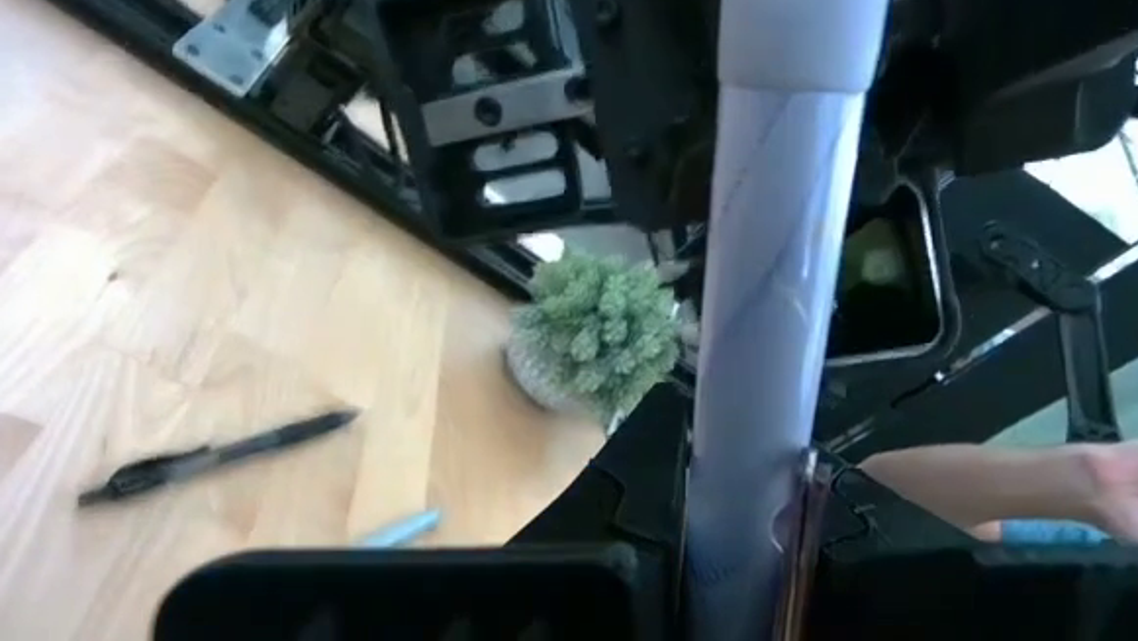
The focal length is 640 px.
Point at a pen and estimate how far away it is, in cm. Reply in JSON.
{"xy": [163, 471], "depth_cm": 28.7}
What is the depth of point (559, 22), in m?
0.140
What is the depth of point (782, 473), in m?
0.070
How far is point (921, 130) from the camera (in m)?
0.127
